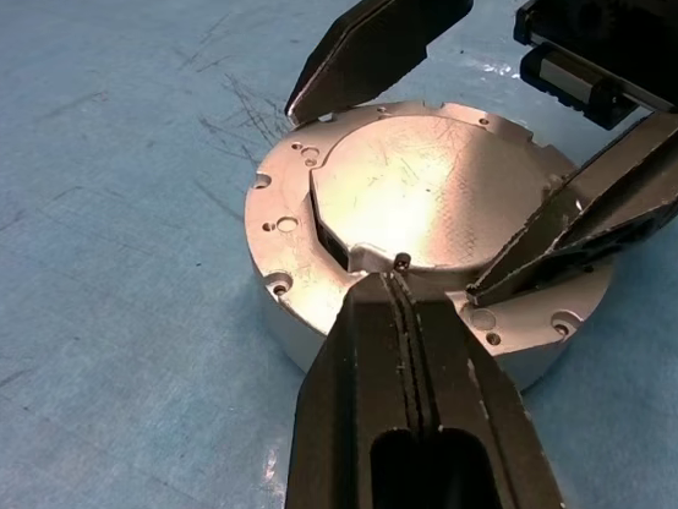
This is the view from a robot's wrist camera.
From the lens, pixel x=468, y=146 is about 134 mm away.
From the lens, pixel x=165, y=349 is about 134 mm away.
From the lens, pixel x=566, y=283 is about 109 mm away.
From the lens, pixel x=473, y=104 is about 222 mm away.
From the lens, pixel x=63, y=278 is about 149 mm away.
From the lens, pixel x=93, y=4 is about 281 mm away.
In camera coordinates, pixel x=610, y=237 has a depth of 96 mm.
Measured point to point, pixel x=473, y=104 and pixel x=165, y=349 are 171 mm apart.
